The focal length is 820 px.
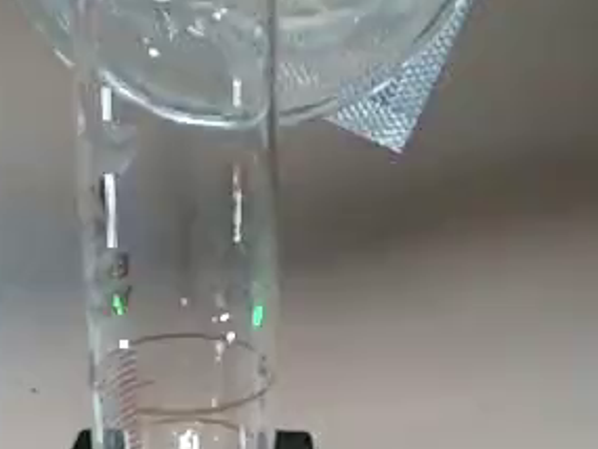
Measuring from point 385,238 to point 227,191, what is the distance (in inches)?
12.15

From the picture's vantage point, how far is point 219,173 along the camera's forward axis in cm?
11.9

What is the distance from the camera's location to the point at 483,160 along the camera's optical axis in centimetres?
40.4

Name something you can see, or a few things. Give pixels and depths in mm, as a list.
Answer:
- graduated cylinder [175,387]: 127 mm

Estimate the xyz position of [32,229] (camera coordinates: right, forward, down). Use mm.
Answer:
(-147, 441, 3)

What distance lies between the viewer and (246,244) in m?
0.123

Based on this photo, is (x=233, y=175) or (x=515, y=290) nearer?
(x=233, y=175)

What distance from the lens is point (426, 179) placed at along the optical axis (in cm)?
41.0

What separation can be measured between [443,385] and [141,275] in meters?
0.352

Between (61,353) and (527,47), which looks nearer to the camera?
(527,47)

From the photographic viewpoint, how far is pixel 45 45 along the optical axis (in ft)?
1.327

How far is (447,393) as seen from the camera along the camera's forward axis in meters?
0.451

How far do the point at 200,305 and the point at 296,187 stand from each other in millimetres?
297

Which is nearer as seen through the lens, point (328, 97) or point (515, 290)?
point (328, 97)

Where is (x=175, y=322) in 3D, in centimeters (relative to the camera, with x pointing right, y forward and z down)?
(-1.9, 12.4, 1.5)

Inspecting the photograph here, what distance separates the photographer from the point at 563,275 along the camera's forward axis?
0.421 metres

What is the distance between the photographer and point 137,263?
0.399ft

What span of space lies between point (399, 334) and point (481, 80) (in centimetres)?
14.0
